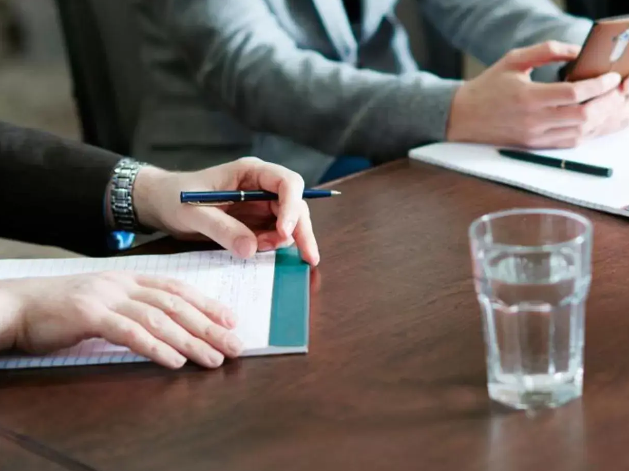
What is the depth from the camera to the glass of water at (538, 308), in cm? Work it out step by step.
Edges: (530, 209), (530, 409)
True span parallel to the image plane ≈ 13.2 cm
Span in the image = 409 − 209 = 200 px
Focal length ≈ 1610 px
Distance = focal length × true span ÷ span in the image = 1610 × 13.2 ÷ 200 = 106.3 cm
